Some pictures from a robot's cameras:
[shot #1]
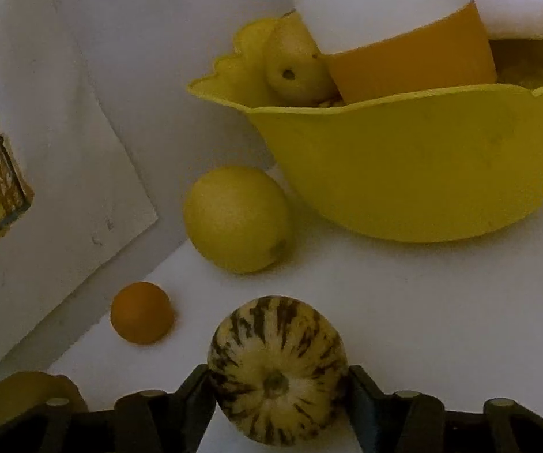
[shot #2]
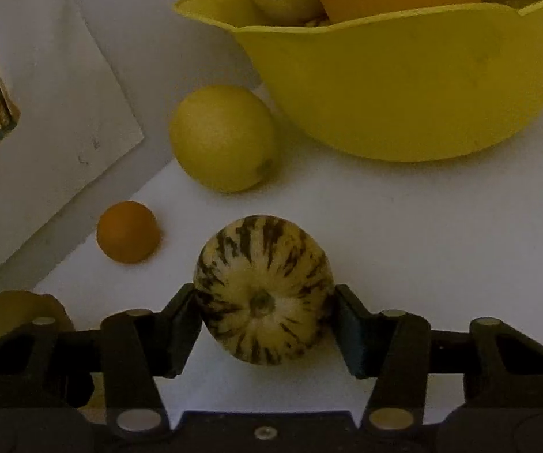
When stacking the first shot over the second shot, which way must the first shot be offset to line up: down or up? up
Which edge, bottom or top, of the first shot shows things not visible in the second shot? top
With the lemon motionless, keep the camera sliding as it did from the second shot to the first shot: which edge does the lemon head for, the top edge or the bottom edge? the bottom edge
